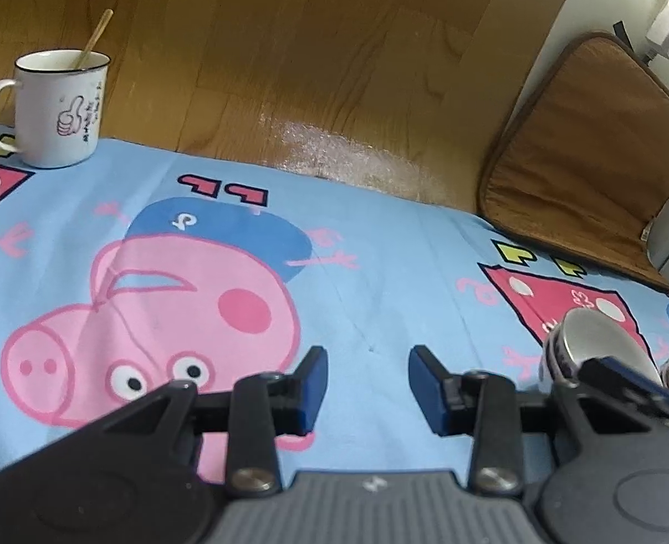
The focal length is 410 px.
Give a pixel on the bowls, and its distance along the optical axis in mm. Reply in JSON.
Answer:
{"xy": [597, 339], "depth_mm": 222}

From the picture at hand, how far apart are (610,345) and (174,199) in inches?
12.81

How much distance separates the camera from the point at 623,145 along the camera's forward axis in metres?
0.445

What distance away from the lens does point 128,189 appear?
28.9 cm

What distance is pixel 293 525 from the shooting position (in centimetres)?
5.2

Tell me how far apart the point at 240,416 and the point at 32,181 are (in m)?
0.299

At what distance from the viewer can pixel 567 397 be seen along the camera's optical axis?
80mm

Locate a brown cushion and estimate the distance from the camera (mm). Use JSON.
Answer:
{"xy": [586, 155], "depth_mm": 455}

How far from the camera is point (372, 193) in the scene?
41.3 centimetres

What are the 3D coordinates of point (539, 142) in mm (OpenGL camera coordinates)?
(250, 159, -447)

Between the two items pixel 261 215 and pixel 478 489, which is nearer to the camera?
pixel 478 489

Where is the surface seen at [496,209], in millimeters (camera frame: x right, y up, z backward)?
(194, 75, -467)

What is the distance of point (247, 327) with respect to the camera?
22.4cm

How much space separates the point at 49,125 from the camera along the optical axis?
256 millimetres

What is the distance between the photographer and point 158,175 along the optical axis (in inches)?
12.48

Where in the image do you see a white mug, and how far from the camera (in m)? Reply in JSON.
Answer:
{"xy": [60, 116], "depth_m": 0.257}

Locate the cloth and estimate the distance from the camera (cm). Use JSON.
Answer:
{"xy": [392, 266], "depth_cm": 31.3}

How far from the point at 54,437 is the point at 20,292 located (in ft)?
0.306

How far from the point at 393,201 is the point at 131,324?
289mm

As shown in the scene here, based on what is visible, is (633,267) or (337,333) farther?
(633,267)

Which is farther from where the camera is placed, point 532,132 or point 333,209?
point 532,132
